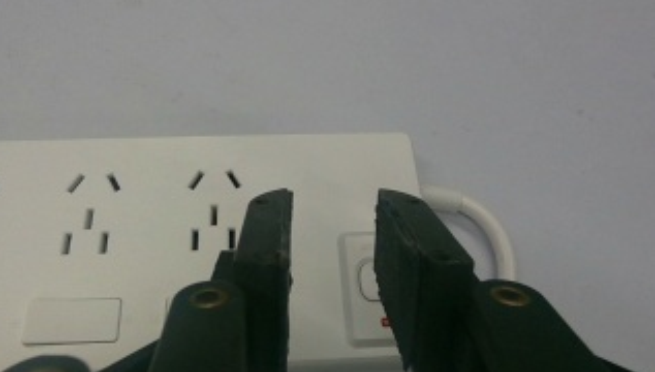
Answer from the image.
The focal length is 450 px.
The camera's distance to the spot at pixel 73,224 comes out to 150 millimetres.
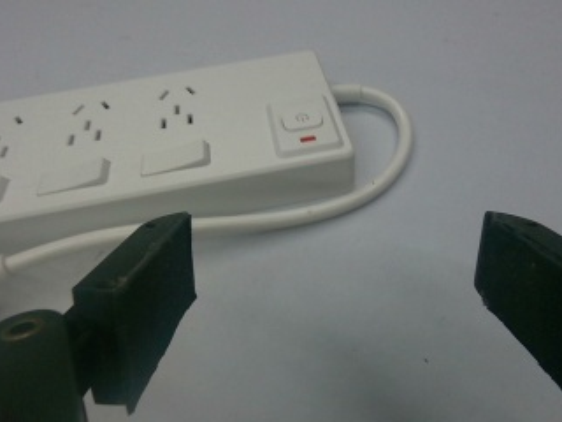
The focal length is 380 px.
The camera's distance to the spot at pixel 136,261 comes out to 75 millimetres.
